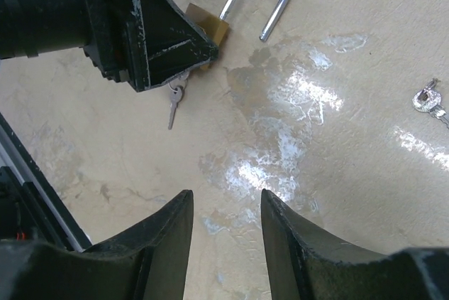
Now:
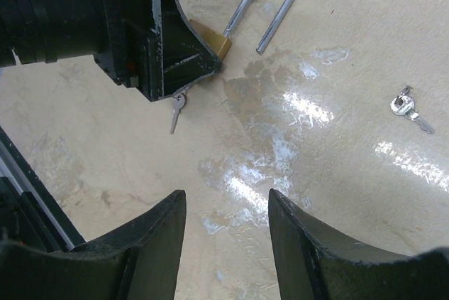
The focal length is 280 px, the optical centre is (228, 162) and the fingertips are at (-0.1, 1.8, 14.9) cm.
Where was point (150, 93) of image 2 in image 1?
[135, 83]
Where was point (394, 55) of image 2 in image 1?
[420, 43]
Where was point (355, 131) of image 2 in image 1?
[370, 128]
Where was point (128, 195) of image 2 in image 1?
[127, 190]
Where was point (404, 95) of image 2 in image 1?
[430, 89]
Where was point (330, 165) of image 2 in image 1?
[341, 165]
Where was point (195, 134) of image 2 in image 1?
[196, 127]
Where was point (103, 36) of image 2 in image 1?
[86, 26]
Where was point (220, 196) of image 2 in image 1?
[222, 195]
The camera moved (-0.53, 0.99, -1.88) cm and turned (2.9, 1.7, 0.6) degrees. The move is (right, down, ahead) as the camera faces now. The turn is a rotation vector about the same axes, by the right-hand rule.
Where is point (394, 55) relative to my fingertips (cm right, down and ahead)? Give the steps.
Match in image 1: (420, 43)
Lens distortion: small
With the camera's turn undone = (420, 43) rotated by (-2.9, -1.7, -0.6) degrees = (403, 60)
Disparity in x = 403 − 394 = 9 px, too small to triangulate
Depth by eye ≈ 20.4 cm
Right of the camera ≈ 12.3 cm
Down from the camera ≈ -7.8 cm
Offset = (right, down, depth) − fingertips = (12.3, -7.8, 20.4) − (-0.1, 1.8, 14.9) = (12.4, -9.6, 5.5) cm
Would closing now pinch that exact spot? no
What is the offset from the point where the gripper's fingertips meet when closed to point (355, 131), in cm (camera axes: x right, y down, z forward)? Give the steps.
Match in image 1: (370, 128)
Lens distortion: small, but the parallax is too slight for a reliable depth
Depth by eye ≈ 21.4 cm
Right of the camera = (x − centre x) × depth / focal length = (355 − 228) × 21.4 / 280 = 9.7 cm
Down from the camera = (y − centre y) × depth / focal length = (131 − 162) × 21.4 / 280 = -2.4 cm
Offset = (right, down, depth) − fingertips = (9.7, -2.4, 21.4) − (-0.1, 1.8, 14.9) = (9.8, -4.2, 6.5) cm
Would closing now pinch that exact spot? no
